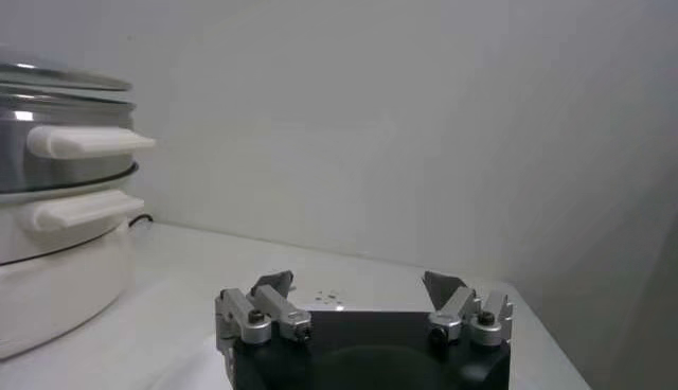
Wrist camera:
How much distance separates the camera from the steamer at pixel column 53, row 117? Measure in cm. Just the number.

27.2

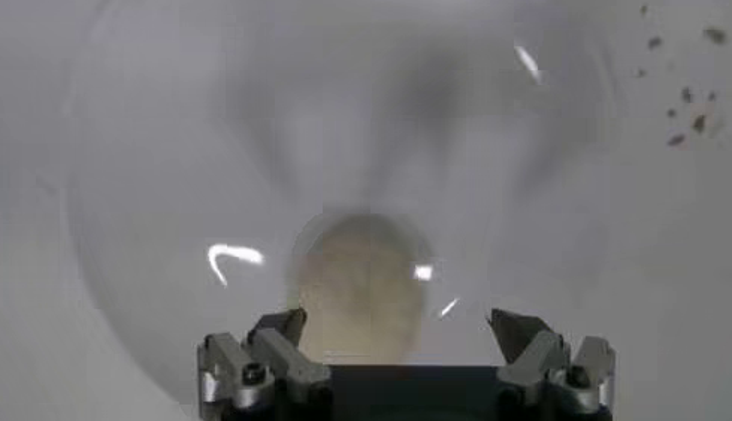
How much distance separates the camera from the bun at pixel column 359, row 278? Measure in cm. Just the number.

30.2

